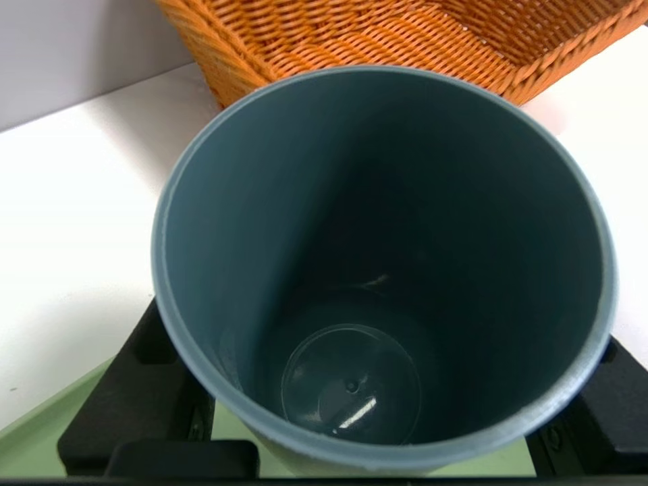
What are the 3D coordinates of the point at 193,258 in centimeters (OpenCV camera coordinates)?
(-2.4, 0.3, 7.9)

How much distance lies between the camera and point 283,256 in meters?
0.125

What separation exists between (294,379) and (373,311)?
35 mm

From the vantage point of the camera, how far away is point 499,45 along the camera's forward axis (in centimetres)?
36.1

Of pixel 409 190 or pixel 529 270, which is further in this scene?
pixel 409 190

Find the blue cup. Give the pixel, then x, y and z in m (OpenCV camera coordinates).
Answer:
(352, 385), at (0.009, 0.047, 0.144)

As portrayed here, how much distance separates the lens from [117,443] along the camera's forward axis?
0.063 meters

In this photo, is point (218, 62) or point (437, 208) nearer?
point (437, 208)

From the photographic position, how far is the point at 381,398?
141mm

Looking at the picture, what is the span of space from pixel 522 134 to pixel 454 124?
0.014 meters

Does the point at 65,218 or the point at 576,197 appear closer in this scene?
the point at 576,197

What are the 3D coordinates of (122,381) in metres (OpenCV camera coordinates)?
(-0.034, 0.024, 0.073)

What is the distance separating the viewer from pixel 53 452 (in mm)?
175

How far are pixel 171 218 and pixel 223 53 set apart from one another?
0.143 metres

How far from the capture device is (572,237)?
72 mm

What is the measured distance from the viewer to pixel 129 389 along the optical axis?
0.072 meters

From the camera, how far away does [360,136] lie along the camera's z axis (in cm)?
9.8

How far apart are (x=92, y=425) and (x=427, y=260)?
0.289 feet
